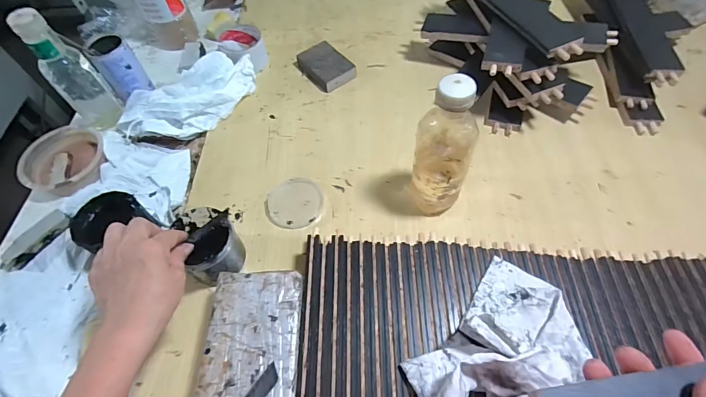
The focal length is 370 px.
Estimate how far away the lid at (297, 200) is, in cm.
56.1
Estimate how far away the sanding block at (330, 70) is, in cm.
70.5
